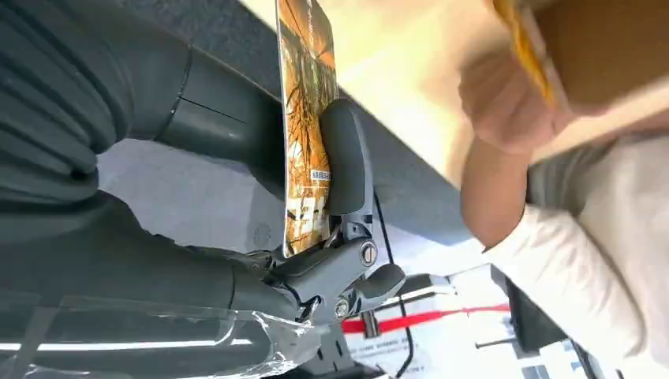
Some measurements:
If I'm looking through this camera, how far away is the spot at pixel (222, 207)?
Its depth is about 208.8 centimeters.
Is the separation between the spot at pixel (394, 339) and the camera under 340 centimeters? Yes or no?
No
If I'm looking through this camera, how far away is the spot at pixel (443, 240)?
Close to 368.7 centimeters.
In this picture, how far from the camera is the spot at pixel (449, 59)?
Looks like 29.6 centimeters.
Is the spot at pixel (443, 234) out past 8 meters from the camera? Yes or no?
No
